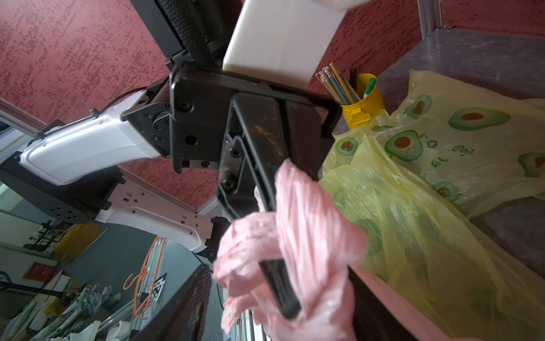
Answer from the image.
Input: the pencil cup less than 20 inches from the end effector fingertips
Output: yes
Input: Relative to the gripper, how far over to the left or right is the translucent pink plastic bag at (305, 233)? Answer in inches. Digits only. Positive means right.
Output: 0.4
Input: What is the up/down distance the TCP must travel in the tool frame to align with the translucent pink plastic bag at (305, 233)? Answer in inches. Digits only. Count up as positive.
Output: 1.9
